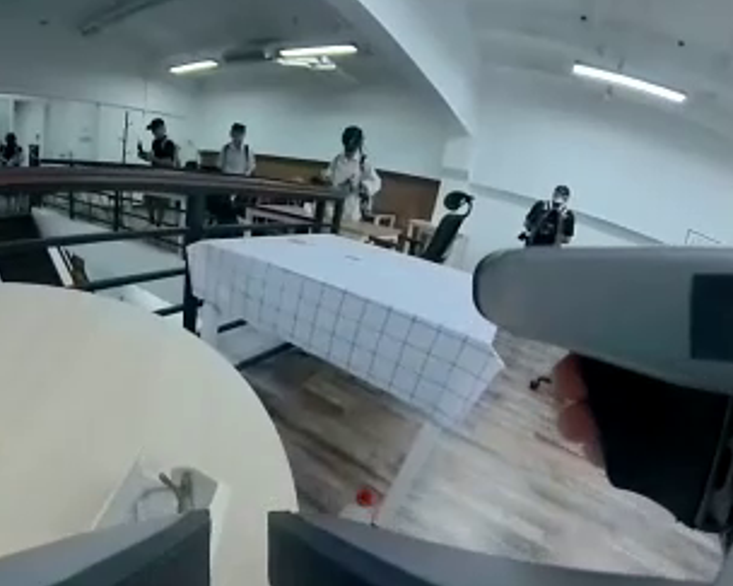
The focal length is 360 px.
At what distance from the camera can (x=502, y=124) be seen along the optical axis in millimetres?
4945

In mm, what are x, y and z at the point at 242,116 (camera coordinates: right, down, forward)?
(-1872, -2969, 5543)

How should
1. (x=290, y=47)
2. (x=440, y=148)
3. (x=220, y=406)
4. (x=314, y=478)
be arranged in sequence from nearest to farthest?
(x=220, y=406)
(x=314, y=478)
(x=290, y=47)
(x=440, y=148)

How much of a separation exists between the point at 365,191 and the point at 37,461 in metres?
3.35

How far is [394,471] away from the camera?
1.40 metres

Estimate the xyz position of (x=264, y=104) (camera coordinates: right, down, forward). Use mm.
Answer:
(-1473, -3075, 5460)

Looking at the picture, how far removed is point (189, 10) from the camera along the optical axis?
3.74 meters

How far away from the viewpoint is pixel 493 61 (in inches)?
185.74

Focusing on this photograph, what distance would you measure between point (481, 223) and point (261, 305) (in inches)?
187.81

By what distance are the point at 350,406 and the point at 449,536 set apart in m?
0.78

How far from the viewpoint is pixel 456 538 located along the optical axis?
3.837 feet

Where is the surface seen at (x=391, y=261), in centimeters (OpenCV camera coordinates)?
(10.8, -13.3, 160.0)

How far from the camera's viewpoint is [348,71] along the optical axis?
5084 mm

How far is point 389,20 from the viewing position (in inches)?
86.44

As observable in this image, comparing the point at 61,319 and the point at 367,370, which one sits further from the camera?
the point at 367,370

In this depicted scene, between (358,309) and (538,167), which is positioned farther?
(538,167)

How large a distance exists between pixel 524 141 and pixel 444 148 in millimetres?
1060

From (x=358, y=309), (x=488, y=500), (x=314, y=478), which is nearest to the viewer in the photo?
(x=358, y=309)

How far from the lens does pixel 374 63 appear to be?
5.01 metres

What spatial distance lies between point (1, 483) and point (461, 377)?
906 millimetres

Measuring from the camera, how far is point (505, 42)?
13.520 feet

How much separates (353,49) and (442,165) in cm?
193.6

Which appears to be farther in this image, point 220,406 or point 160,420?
point 220,406
